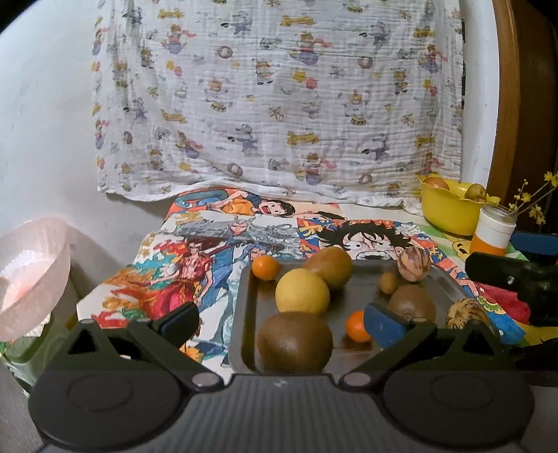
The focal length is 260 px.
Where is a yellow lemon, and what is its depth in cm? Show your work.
Location: (302, 292)
Opposite edges: (276, 288), (329, 293)
Size in the image = sqrt((329 - 276)^2 + (293 - 288)^2) = 53 px
True size: about 5.6 cm
Distance = focal length * true size / size in the image = 260 * 5.6 / 53 = 27.5 cm
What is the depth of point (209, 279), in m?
0.331
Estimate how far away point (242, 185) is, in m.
0.594
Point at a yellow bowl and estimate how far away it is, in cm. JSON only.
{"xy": [450, 213], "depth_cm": 46.2}
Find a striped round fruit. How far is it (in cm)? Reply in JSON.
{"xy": [413, 264], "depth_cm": 32.2}
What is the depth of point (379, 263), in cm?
36.6
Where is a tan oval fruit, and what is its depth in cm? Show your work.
Location: (331, 267)
Opposite edges: (316, 253), (349, 280)
Size in the image = sqrt((349 - 316)^2 + (280 - 253)^2) = 43 px
True size: about 5.2 cm
Distance = focal length * true size / size in the image = 260 * 5.2 / 43 = 31.4 cm
